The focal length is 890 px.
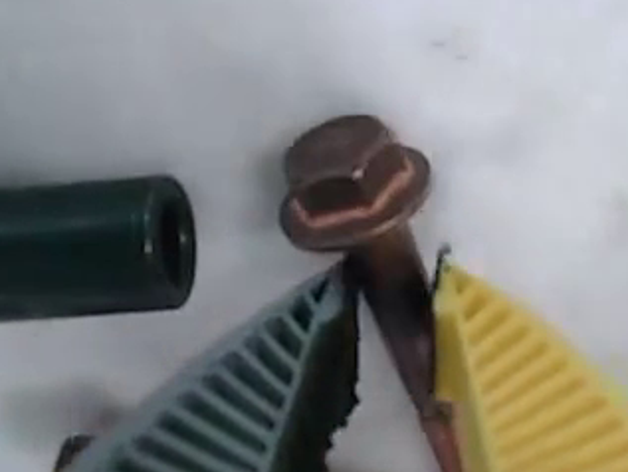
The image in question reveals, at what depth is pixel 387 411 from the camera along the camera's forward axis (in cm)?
15.7

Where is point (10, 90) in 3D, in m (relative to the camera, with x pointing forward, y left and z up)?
(0.134, 0.043, 0.021)

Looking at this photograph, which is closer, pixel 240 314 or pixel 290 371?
pixel 290 371

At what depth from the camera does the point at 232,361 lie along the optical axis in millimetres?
110

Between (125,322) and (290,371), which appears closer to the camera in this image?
(290,371)

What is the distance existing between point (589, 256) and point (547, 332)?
0.092ft

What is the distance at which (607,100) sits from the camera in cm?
12.0

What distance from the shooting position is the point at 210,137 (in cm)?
13.4

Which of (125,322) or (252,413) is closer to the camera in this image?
(252,413)

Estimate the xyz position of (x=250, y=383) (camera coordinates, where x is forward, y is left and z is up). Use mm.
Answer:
(108, 7, -17)

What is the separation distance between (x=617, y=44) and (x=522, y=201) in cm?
2.7

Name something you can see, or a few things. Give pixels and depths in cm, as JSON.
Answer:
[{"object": "coppery hex-flanged bolt", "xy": [355, 185], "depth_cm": 11.7}]

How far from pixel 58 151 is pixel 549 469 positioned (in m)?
0.086

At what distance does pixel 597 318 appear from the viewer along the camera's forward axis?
140mm

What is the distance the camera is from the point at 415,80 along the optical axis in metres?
0.124

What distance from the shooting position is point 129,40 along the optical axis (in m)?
0.127

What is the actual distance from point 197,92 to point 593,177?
59 mm

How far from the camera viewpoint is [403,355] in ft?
0.438
